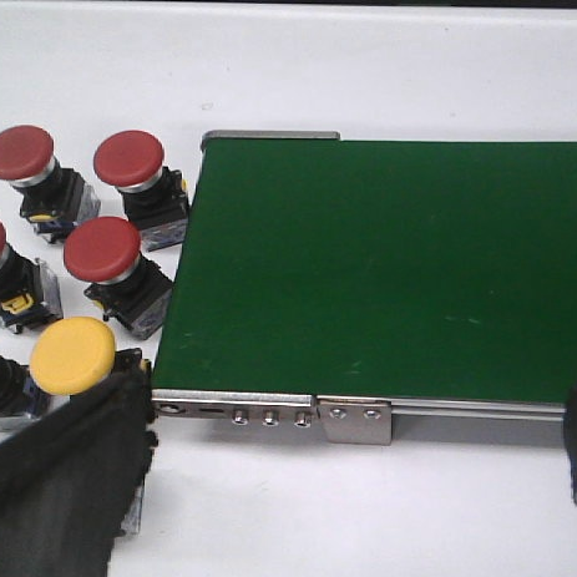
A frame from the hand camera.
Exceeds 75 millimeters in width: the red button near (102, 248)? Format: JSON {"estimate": false}
